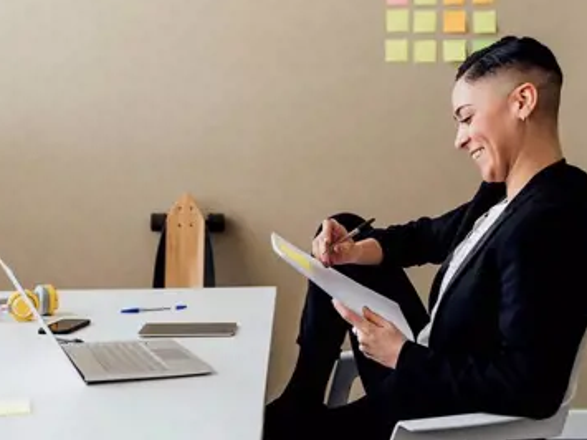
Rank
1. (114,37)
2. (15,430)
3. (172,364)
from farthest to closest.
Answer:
(114,37) → (172,364) → (15,430)

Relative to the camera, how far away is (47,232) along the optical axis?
3598mm

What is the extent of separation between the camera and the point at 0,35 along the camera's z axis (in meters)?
3.54

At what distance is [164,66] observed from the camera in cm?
358

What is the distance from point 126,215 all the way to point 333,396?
1.73 metres

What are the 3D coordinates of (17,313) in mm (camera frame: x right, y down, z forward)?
(-580, 197, 2049)

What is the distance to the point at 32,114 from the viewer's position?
3.57m

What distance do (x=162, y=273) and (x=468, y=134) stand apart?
190 centimetres

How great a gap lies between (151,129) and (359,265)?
1621 millimetres

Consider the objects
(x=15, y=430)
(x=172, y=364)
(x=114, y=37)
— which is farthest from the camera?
(x=114, y=37)

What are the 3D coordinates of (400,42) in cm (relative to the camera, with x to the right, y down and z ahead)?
(39, -64, 360)

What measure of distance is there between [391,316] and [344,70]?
2.03 meters

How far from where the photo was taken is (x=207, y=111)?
3598 mm

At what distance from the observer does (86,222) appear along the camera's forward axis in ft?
11.8

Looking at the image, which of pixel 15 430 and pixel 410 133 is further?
pixel 410 133

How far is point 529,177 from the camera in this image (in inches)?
69.0

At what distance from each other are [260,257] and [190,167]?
42 cm

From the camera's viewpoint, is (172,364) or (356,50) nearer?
(172,364)

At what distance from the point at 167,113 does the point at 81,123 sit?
1.04 ft

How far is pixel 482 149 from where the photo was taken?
5.86 feet

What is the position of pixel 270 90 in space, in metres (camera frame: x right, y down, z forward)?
(-0.08, -0.47, 3.60)

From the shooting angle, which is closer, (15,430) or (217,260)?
(15,430)

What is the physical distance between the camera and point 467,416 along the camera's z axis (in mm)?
1576
